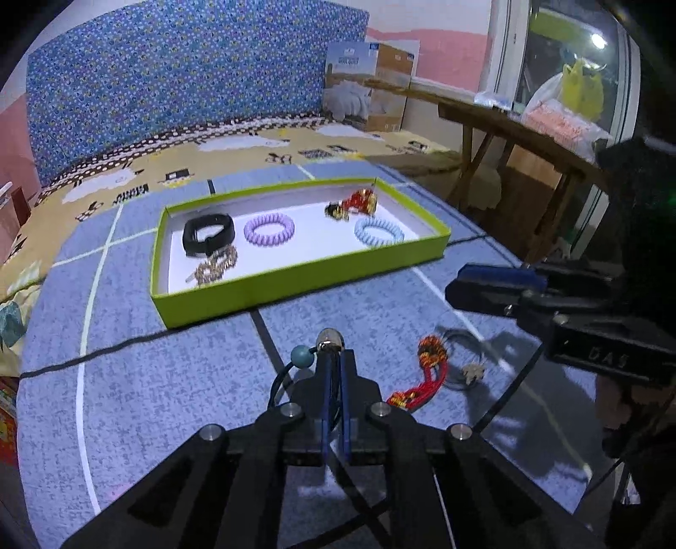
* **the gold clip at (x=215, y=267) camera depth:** 21.2 centimeters.
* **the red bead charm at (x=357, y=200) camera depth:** 30.8 centimeters.
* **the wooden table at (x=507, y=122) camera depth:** 31.9 centimeters.
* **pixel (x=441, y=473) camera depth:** 6.1 centimeters.
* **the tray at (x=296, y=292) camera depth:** 19.9 centimeters.
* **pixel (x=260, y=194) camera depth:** 28.2 centimeters.
